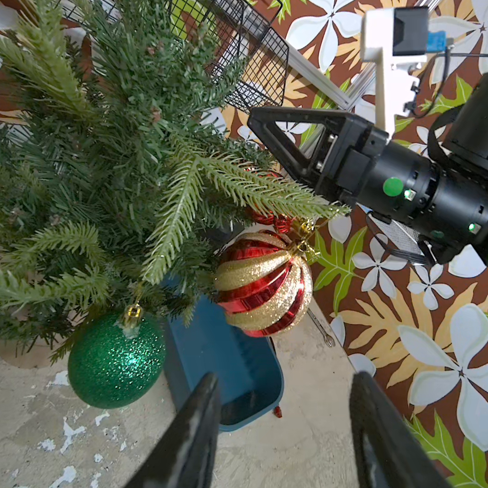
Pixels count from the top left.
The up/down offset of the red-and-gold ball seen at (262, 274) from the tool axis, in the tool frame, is 2 in down.
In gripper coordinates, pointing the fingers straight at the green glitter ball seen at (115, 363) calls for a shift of 4 in left and 3 in down.
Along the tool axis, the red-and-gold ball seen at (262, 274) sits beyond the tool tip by 5 in.
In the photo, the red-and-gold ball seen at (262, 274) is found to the left of the gripper.
